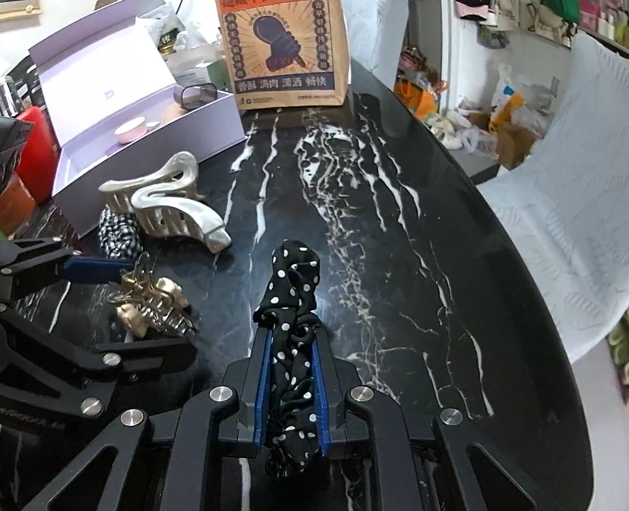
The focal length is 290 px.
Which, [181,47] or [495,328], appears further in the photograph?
[181,47]

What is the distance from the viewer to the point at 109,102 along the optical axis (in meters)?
0.345

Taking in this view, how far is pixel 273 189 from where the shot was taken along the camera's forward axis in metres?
0.243

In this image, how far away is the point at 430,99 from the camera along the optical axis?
166.3 cm

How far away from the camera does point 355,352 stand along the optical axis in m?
0.143

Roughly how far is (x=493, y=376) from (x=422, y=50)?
2.436 meters

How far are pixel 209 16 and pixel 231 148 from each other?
62.6 cm

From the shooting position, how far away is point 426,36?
1.620 meters

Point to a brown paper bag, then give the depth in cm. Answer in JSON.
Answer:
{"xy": [283, 28], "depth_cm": 28.7}

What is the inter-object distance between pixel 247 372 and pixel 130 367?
2.21 inches

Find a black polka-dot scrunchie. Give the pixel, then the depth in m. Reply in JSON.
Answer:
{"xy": [293, 291], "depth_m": 0.122}

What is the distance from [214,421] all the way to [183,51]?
23.05 inches

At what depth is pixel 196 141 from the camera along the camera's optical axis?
27.8cm

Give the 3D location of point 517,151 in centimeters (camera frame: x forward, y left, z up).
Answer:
(128.0, -114.3, 57.7)

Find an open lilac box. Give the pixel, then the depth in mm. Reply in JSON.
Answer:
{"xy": [144, 124], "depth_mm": 345}

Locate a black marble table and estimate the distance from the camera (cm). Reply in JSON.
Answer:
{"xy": [417, 239], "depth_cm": 19.0}

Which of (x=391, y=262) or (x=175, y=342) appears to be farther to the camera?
(x=391, y=262)

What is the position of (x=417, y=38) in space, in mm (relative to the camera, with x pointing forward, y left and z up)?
(1753, -851, 1697)

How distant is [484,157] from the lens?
1.517m

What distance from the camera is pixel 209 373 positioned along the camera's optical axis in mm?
141

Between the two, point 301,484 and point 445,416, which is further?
point 301,484
